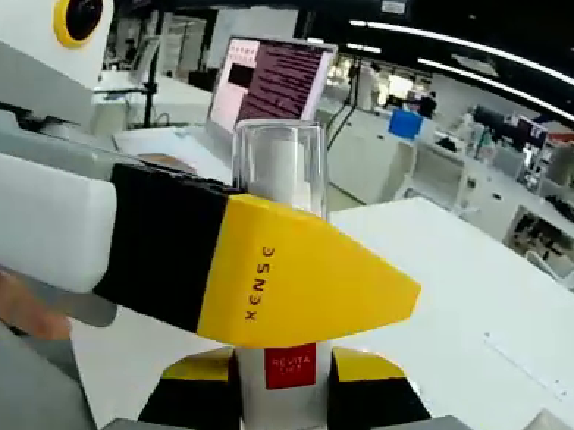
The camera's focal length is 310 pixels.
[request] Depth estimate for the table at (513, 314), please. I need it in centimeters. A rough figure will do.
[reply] 54 centimeters
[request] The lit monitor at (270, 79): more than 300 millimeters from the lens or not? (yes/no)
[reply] yes
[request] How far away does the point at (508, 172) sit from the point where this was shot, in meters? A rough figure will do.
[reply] 2.81 meters
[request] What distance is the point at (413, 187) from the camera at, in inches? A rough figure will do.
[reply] 82 inches
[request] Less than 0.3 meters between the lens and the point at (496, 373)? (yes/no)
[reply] no
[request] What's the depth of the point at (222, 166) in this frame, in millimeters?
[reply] 545 millimeters
